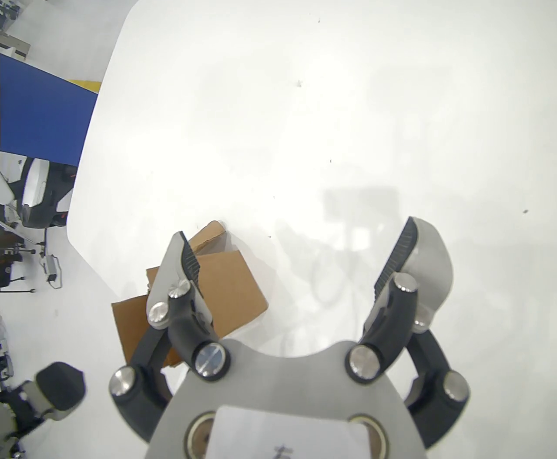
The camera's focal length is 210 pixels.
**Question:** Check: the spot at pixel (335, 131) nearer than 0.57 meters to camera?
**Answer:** Yes

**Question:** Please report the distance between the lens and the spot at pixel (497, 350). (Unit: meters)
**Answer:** The depth is 0.162 meters.

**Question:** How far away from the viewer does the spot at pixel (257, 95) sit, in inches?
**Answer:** Maybe 10.7 inches.

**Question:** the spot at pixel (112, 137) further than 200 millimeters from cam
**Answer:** Yes

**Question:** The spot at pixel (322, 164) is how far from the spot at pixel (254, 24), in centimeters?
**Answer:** They're about 24.0 centimeters apart.

